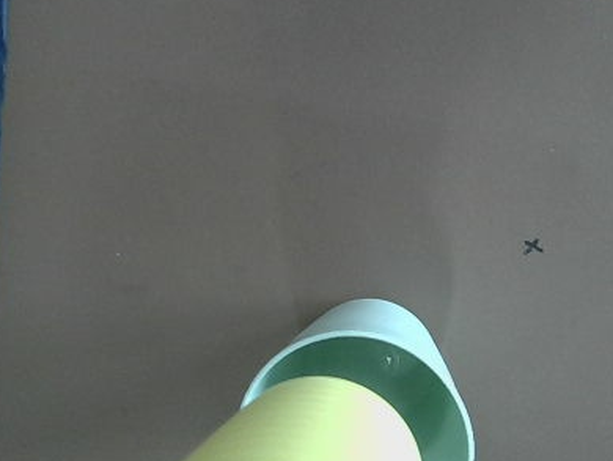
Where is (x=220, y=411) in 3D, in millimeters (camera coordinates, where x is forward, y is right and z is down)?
(327, -38, 80)

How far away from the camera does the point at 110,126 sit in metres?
0.31

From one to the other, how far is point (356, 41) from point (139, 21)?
9.0 cm

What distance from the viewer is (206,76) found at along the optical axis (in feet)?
1.00

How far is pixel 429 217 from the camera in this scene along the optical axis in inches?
11.83

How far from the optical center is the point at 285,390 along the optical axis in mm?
181

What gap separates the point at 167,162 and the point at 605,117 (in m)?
0.18

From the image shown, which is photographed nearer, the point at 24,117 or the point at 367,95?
the point at 367,95

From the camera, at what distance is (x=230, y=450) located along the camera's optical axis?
148 mm

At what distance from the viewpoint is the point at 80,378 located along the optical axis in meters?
0.33

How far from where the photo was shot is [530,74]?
28.6 centimetres

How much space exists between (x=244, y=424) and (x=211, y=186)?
6.42 inches

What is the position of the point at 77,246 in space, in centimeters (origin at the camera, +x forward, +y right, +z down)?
(32.4, -9.9, 0.7)

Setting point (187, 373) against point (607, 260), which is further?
point (187, 373)

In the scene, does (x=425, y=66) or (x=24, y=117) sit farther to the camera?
(x=24, y=117)

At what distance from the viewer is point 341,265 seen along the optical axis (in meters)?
0.31

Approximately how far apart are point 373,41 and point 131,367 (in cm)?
17.6

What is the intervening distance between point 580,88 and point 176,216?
0.18m

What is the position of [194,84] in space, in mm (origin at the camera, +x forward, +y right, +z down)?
(306, -46, -61)

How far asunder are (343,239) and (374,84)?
0.07 m

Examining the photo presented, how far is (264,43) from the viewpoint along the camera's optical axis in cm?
29.9
